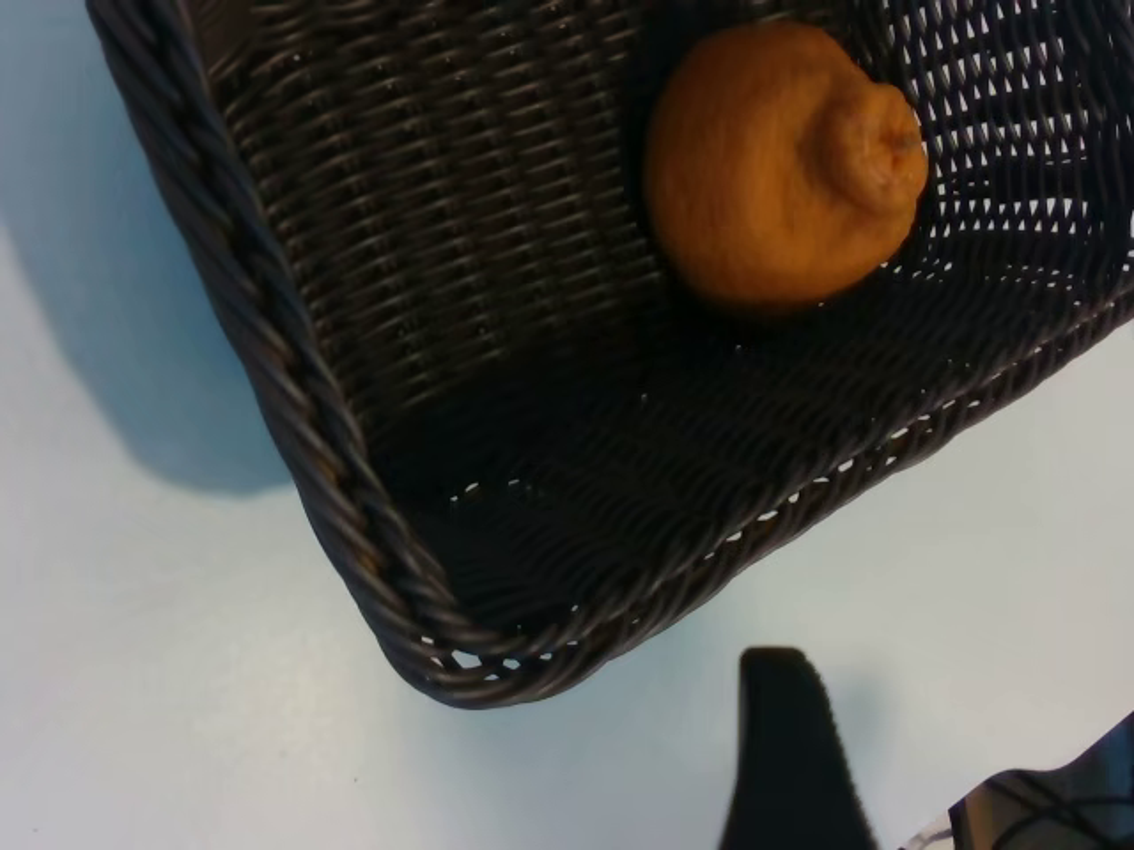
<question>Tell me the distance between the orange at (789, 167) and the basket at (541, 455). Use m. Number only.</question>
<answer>0.124</answer>
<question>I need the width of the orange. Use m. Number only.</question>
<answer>0.096</answer>
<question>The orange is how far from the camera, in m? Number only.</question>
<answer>0.295</answer>
